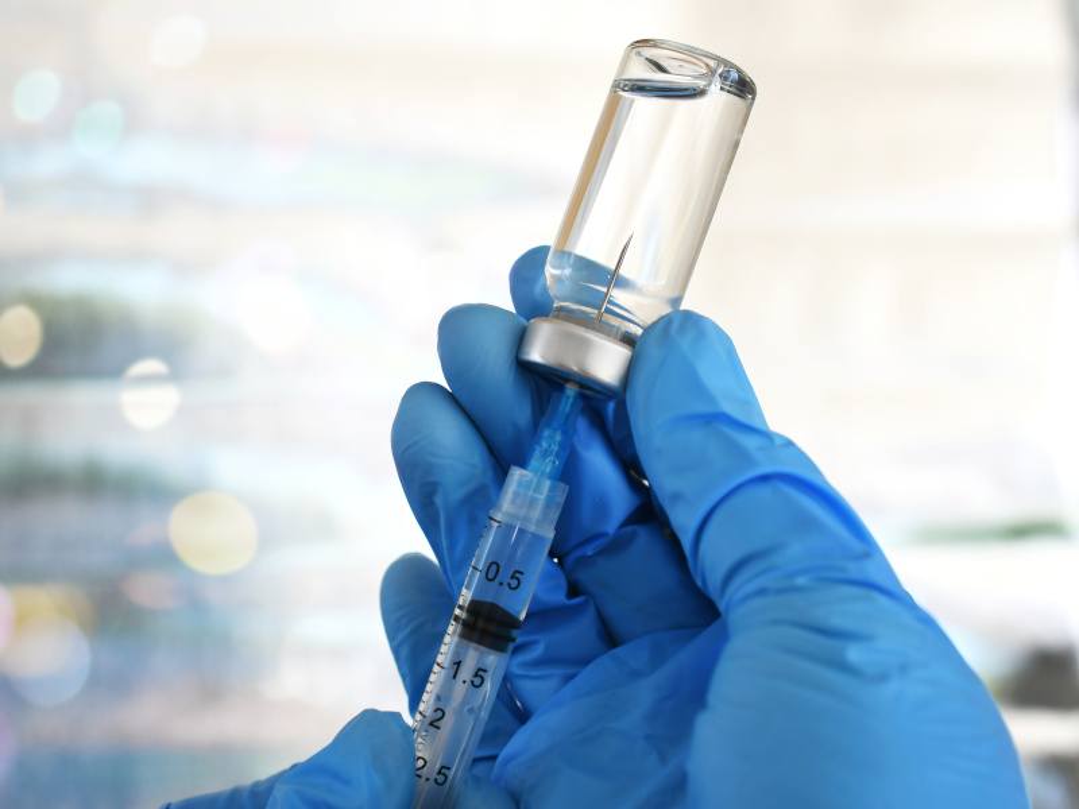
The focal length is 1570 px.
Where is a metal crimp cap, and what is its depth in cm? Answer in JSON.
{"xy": [576, 355], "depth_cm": 25.6}
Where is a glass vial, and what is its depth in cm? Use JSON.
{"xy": [639, 206], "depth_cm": 27.7}
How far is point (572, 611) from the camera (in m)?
0.288
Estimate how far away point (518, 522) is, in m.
0.259
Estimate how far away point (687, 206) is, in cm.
27.6
